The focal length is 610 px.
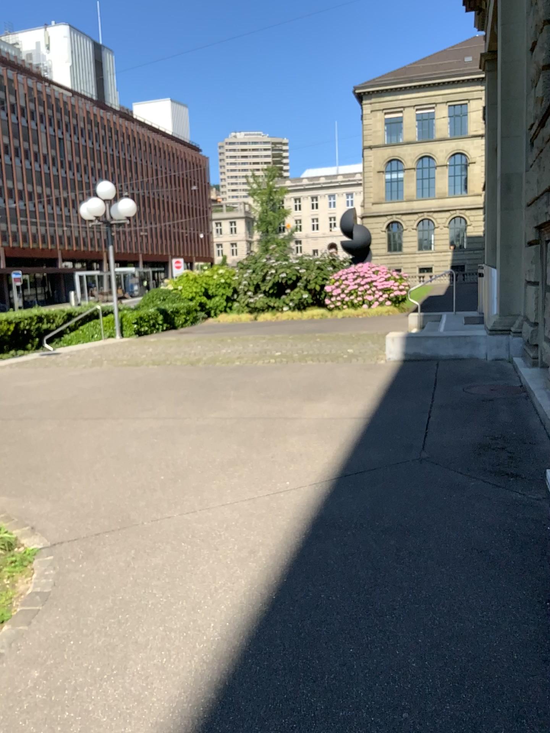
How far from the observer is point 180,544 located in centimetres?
347

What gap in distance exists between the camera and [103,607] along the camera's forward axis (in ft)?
9.34

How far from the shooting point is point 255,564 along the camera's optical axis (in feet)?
10.5

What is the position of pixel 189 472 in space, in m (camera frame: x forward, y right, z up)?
(4.61, -0.64, -0.86)

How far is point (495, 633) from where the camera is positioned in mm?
2510

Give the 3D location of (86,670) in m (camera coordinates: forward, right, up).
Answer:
(2.41, -0.74, -1.22)

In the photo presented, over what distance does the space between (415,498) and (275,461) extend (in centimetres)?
127

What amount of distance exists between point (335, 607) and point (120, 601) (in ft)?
3.31

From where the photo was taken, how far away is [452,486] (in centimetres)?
406

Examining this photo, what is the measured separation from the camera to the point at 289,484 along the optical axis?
4332 millimetres

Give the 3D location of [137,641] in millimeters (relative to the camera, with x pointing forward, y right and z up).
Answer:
(2580, -572, -1188)

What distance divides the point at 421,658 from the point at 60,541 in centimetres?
214

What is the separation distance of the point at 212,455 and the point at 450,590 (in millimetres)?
2536

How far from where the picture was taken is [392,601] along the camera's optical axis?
2777 mm

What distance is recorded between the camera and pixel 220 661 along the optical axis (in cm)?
243

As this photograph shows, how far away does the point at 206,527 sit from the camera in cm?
369
